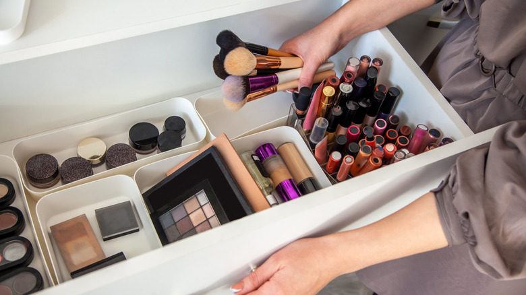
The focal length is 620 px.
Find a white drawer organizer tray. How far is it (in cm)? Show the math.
Pixel: (110, 137)
Edges: (17, 162), (199, 119)
Size in pixels = √((199 − 17)² + (162 − 119)²) = 187 px
Real size ≈ 28.0 cm
Distance from the camera = focal length × real size ÷ size in pixels = 620 × 28.0 ÷ 187 = 92.8 cm
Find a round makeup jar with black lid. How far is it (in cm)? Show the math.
Pixel: (42, 170)
Edges: (32, 156), (52, 185)
Size in pixels = √((52 − 32)² + (185 − 156)²) = 35 px
Real size ≈ 5.0 cm
Distance from the camera = focal length × real size ÷ size in pixels = 620 × 5.0 ÷ 35 = 88.6 cm
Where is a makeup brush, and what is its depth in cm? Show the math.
Pixel: (260, 81)
Edges: (222, 91), (333, 64)
Size in pixels = √((333 − 222)² + (91 − 64)²) = 114 px
Real size ≈ 16.0 cm
Distance from the camera = focal length × real size ÷ size in pixels = 620 × 16.0 ÷ 114 = 87.0 cm
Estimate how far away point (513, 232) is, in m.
0.718
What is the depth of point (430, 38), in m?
1.203
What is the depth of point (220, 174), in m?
0.839
